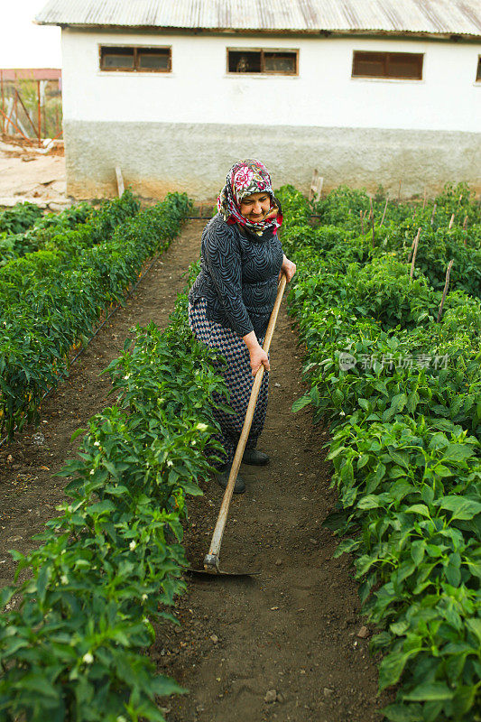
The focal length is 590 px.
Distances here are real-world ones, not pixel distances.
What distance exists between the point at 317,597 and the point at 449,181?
38.9 ft

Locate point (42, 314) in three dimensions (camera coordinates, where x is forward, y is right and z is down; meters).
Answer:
(4.30, -1.44, -0.34)

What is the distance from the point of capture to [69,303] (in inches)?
177

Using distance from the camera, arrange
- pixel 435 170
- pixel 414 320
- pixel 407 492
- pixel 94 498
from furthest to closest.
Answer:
pixel 435 170 → pixel 414 320 → pixel 94 498 → pixel 407 492

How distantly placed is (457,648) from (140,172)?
12129 mm

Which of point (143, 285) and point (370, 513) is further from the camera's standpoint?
point (143, 285)

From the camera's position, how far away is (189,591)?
261 cm

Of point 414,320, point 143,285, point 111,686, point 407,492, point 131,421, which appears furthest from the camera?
point 143,285

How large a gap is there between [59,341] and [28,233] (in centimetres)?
439

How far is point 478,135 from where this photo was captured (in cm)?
1233

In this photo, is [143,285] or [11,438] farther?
[143,285]

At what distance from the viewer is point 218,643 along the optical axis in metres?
2.37

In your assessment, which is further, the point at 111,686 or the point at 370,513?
the point at 370,513

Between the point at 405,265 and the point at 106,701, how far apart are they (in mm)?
4167

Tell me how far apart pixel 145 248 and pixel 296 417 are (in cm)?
368

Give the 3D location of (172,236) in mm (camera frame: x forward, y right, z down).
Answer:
(9023, -1033, -1894)

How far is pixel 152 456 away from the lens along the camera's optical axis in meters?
2.17

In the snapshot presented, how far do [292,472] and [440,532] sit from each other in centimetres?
187

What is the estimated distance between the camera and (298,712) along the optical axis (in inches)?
82.0

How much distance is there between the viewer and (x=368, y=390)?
2.79m

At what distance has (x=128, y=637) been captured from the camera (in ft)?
5.01

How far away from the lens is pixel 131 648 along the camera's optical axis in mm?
1646

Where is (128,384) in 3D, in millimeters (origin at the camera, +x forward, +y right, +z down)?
(2721, -515, 110)
